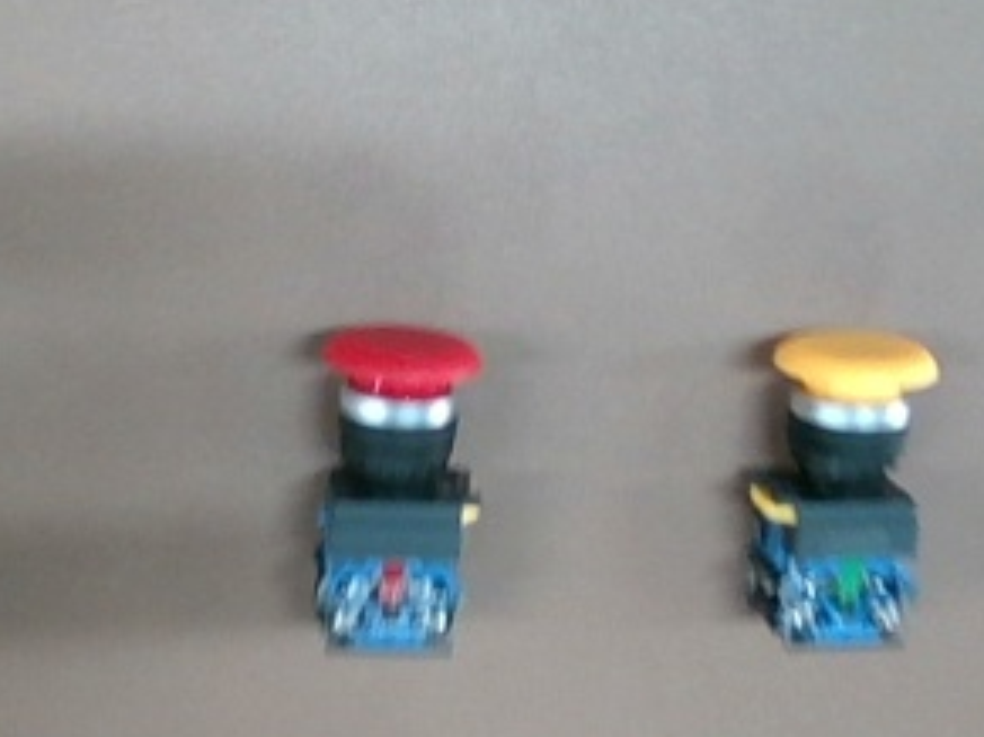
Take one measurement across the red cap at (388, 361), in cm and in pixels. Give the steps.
True span ~ 3.6 cm
Edge pixels: (329, 361), (481, 361)
Span in the image = 481 - 329 = 152 px
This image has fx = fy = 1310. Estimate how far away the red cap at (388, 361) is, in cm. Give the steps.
Depth = focal length * true span / span in the image = 1310 * 3.6 / 152 = 31.0 cm
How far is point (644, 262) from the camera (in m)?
0.334
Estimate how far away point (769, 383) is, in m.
0.346
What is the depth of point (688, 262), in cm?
33.5
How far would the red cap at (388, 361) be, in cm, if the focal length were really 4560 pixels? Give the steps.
Depth = focal length * true span / span in the image = 4560 * 3.6 / 152 = 108.0 cm
